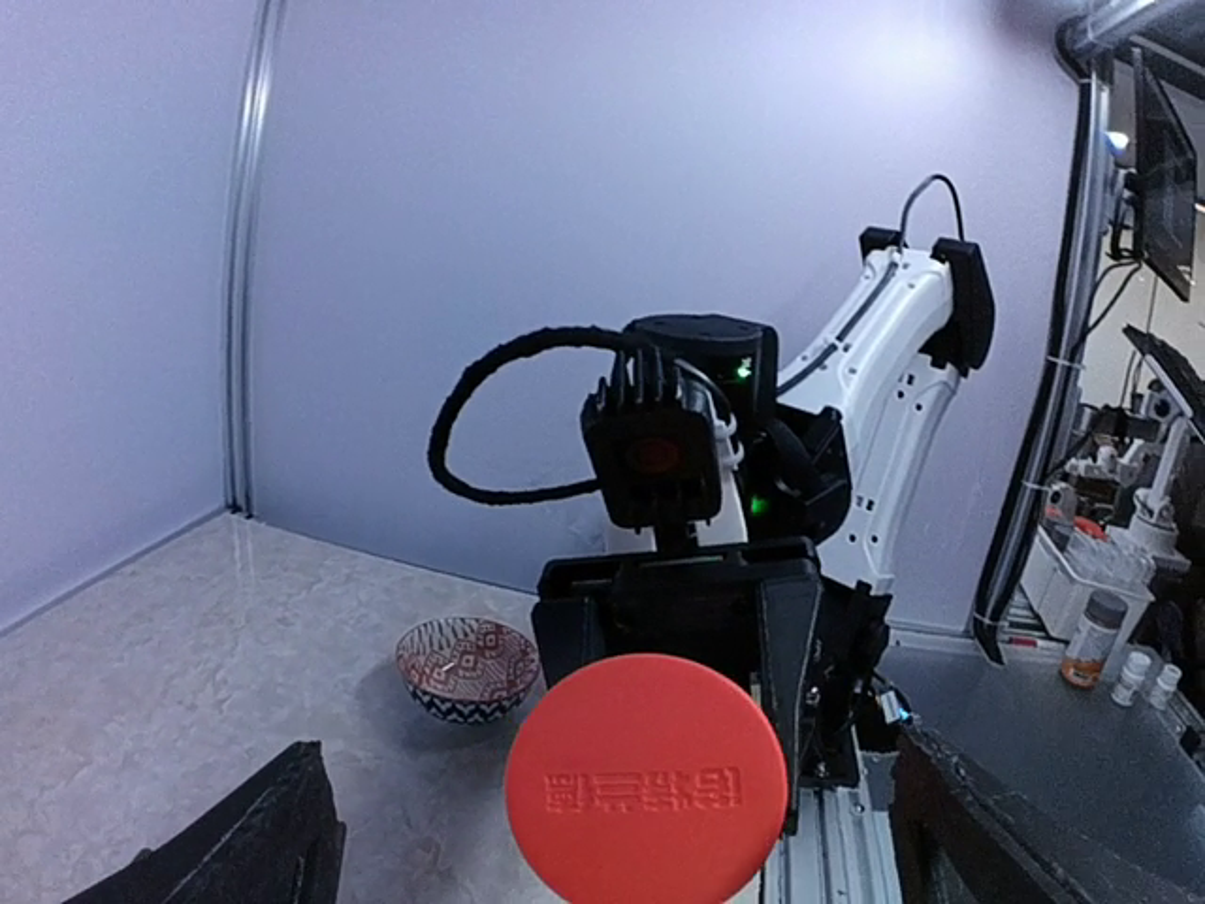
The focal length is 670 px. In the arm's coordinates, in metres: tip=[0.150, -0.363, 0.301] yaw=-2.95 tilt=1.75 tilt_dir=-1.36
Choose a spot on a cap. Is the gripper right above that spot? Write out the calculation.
Cap: pixel (646, 771)
Going straight down, the gripper lands at: (597, 874)
Gap right in the picture ≈ 0.007 m
Gap up in the picture ≈ 0.012 m
Picture right, in the arm's axes = (cos(yaw), sin(yaw)) = (cos(-2.95), sin(-2.95)) = (-0.982, -0.190)
Picture up, in the arm's axes = (-sin(yaw), cos(yaw)) = (0.190, -0.982)
Move = gap right · picture right + gap up · picture up = 0.007 · (-0.982, -0.190) + 0.012 · (0.190, -0.982) = (-0.005, -0.013) m
New position = tip + move = (0.150, -0.363) + (-0.005, -0.013) = (0.145, -0.376) m
Distance to move = √((-0.005)² + (-0.013)²) = 0.014 m
Lined up (within 0.02 m)? 0.014 < 0.02, so yes
